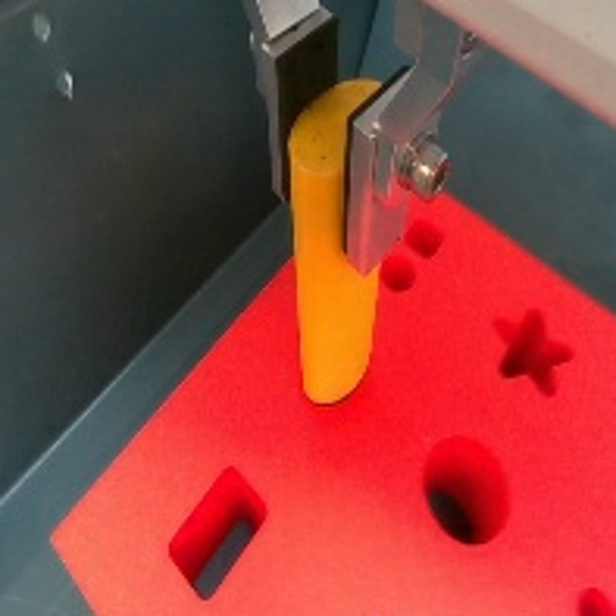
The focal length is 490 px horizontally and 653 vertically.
How long would a straight line from the surface at <142, 451> to the surface at <498, 486> be (cm)?
Answer: 15.2 cm
please estimate depth for the surface at <270, 267>
(Unit: cm)
Answer: 31.6 cm
In this photo, does the surface at <542, 408> lie less than 50 cm from the point the shot was taken from?
Answer: Yes
What's the camera depth reading for the surface at <139, 232> (cm)?
Answer: 26.6 cm
Between the surface at <270, 267> and the surface at <542, 408>, what's the distance (cm)?
Answer: 17.1 cm
